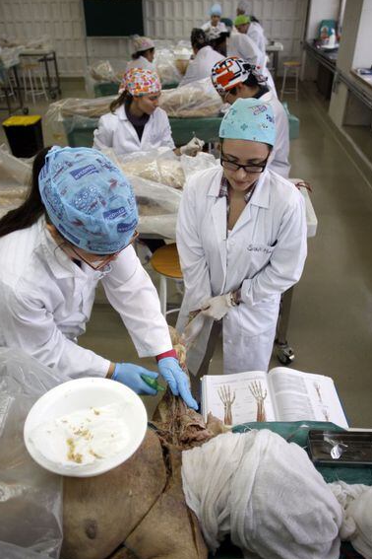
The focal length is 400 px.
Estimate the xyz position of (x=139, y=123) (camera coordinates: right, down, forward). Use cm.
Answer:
(-36, -120, 314)

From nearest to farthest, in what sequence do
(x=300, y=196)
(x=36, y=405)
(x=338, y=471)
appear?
1. (x=36, y=405)
2. (x=338, y=471)
3. (x=300, y=196)

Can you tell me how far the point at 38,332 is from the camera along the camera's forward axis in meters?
1.26

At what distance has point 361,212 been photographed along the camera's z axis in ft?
13.8

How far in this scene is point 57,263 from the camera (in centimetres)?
122

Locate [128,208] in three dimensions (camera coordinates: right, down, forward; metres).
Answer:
(-0.15, -0.19, 1.08)

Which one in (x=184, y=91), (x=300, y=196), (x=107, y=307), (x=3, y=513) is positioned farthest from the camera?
(x=184, y=91)

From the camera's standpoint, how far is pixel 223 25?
6632 millimetres

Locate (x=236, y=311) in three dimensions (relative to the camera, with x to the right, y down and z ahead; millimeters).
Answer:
(237, 147, 1879)

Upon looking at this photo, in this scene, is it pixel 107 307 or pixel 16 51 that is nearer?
pixel 107 307

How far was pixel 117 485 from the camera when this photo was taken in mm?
868

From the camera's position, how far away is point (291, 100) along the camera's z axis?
760cm

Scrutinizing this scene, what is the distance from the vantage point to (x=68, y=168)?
1.06 m

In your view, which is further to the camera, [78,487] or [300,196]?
[300,196]

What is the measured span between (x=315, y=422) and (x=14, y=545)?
87 cm

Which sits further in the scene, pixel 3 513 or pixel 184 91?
pixel 184 91

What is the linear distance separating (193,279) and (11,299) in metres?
0.97

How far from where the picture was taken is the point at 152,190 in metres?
2.53

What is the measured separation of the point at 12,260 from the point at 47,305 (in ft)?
0.61

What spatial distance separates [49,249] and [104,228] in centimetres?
25

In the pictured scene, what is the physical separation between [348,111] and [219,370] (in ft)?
16.7

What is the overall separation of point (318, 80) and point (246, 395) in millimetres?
8575

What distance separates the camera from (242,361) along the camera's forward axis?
202 cm
